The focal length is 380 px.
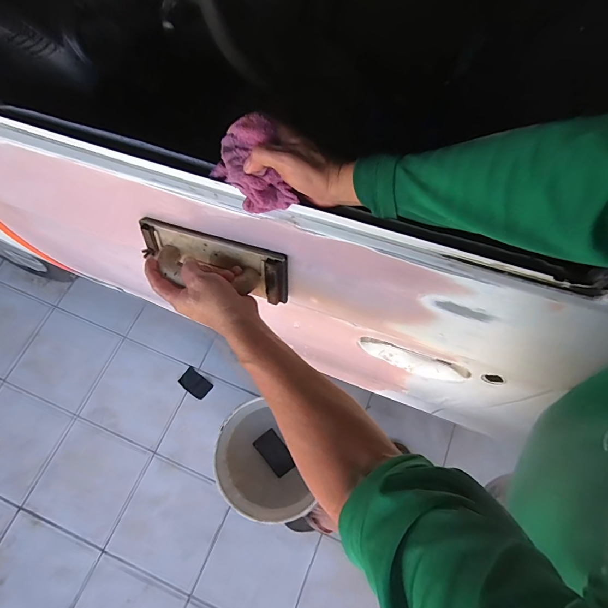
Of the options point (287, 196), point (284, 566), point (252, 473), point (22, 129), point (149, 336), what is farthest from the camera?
point (149, 336)

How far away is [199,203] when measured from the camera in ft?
1.629

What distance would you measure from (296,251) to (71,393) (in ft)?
4.009

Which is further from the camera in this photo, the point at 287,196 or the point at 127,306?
the point at 127,306

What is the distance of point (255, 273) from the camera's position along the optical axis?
0.513 m

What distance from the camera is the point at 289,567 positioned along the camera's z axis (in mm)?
1226

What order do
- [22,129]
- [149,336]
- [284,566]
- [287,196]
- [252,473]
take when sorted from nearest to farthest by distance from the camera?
[287,196] < [22,129] < [252,473] < [284,566] < [149,336]

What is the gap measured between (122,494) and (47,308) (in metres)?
0.741

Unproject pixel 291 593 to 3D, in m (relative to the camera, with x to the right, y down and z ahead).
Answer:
(-0.040, 0.909, 1.189)

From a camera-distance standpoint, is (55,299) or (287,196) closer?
(287,196)

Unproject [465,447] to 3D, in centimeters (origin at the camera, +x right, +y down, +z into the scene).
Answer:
(55.0, 48.9, 128.8)

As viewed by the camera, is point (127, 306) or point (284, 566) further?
point (127, 306)

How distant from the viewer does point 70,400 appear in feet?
4.318

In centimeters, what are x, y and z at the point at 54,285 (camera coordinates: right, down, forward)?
(-95.9, -7.0, 145.8)

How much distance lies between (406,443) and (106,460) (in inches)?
39.46

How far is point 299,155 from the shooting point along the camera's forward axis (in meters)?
0.405

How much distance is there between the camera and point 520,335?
1.457 feet

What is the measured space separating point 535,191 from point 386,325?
0.258m

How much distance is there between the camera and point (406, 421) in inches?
50.42

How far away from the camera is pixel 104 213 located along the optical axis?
583 mm

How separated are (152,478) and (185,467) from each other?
10.7 centimetres

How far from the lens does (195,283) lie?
1.499ft

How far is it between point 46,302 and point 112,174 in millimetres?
1182
